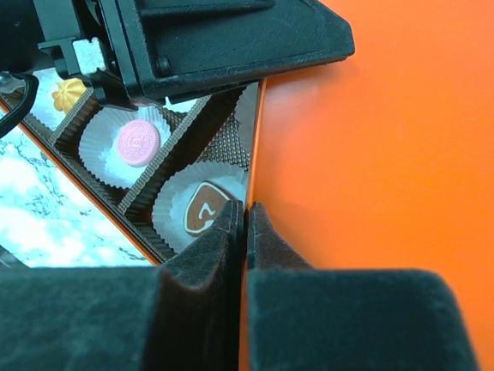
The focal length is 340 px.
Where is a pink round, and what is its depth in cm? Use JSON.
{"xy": [137, 147], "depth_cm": 31.5}
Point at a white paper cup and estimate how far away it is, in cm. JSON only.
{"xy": [177, 191], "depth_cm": 28.6}
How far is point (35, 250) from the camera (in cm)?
33.8
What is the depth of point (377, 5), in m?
0.152
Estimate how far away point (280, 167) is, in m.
0.153
